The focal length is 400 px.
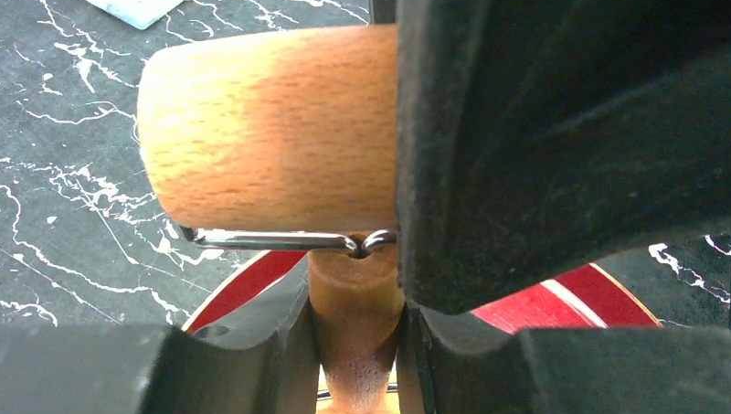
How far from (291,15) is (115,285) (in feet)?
0.860

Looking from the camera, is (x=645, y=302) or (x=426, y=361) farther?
(x=645, y=302)

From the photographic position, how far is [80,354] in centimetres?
3.2

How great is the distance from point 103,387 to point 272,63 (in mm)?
40

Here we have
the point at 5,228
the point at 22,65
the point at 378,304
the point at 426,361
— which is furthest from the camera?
the point at 22,65

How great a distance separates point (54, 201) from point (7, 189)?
0.105 ft

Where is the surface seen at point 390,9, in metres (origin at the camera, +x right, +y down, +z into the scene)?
(0.004, -0.031, 0.063)

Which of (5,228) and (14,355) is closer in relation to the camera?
(14,355)

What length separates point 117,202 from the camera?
25.3 centimetres

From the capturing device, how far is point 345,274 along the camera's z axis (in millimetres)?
80

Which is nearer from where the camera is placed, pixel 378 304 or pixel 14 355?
pixel 14 355

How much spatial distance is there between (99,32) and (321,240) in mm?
359

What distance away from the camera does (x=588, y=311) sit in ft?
0.693

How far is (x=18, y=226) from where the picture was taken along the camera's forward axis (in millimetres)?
239

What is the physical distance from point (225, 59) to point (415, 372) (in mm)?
61

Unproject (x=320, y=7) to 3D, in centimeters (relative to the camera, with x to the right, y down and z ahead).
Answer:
(-4.1, -18.2, 35.9)

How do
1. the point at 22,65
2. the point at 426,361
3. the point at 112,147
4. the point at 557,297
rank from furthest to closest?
the point at 22,65 → the point at 112,147 → the point at 557,297 → the point at 426,361

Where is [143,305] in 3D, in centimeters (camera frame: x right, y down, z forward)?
(-12.8, 5.7, 22.5)

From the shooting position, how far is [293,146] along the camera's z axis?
0.163 feet

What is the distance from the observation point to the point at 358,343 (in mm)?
94

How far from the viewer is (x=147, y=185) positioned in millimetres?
260

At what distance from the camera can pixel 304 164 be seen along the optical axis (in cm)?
5.0
